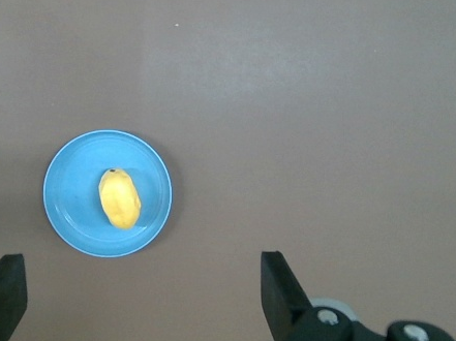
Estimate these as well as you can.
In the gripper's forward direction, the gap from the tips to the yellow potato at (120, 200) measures 40 centimeters.
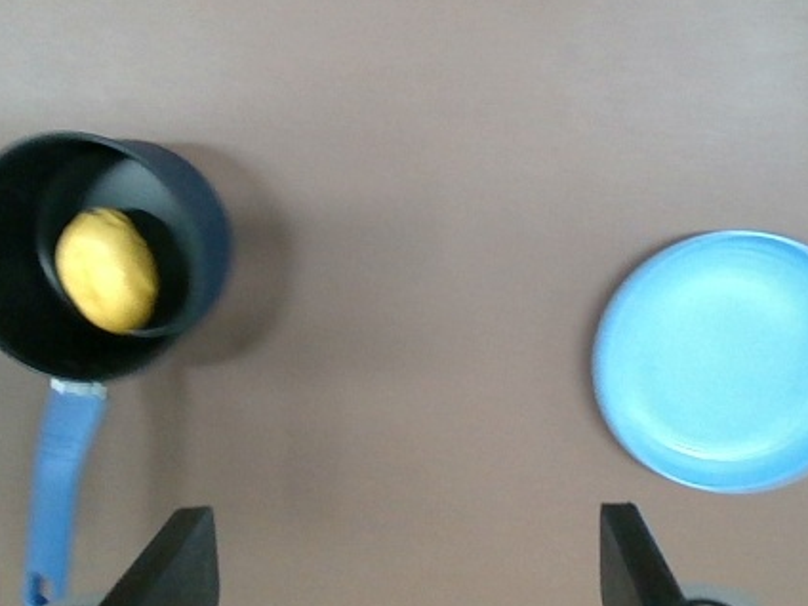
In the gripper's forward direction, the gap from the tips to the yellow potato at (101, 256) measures 37 centimeters.
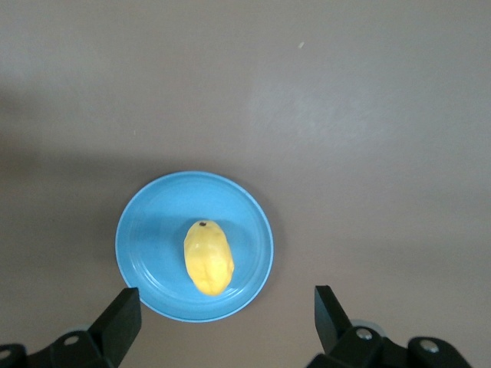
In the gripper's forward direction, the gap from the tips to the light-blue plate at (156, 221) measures 21 centimeters.
